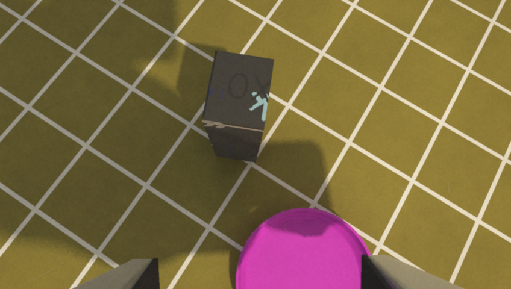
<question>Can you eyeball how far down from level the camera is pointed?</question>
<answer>approximately 76°</answer>
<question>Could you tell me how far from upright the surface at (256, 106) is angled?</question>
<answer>approximately 90°</answer>
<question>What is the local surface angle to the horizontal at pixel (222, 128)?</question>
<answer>approximately 90°</answer>
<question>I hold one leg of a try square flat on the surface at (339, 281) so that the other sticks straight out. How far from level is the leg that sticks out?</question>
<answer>approximately 90°</answer>
